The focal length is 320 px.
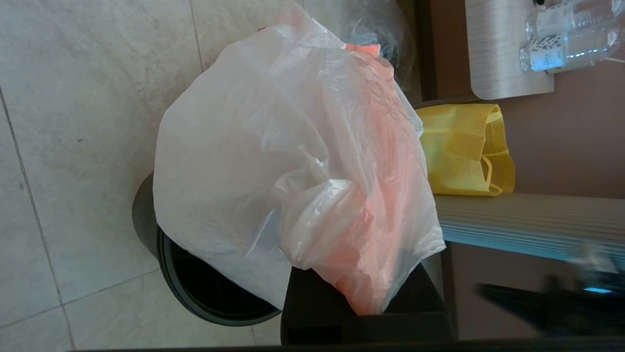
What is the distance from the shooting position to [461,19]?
2.707 feet

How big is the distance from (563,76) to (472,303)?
76.0 centimetres

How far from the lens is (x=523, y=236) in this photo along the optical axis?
26.66 inches

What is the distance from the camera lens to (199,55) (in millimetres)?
645

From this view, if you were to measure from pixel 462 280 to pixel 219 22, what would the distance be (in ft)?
3.585

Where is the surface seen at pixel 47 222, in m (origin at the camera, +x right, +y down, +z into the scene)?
(-0.426, 0.066, 0.506)

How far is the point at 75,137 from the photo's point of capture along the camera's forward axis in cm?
52.8

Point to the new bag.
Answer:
(273, 161)

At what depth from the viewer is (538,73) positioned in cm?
70.2

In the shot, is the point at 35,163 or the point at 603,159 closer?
the point at 35,163

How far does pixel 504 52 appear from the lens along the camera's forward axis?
61.5 cm

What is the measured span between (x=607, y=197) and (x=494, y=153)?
1.049 feet

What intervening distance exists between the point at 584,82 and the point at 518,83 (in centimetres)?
26.2

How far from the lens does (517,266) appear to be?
96.0 cm

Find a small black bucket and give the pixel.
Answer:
(195, 293)

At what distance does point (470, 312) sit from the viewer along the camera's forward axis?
1112 mm

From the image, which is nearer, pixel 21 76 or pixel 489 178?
pixel 21 76

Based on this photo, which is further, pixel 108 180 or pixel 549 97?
pixel 549 97

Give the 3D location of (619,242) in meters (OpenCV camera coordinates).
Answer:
(0.569, 0.114, 0.582)
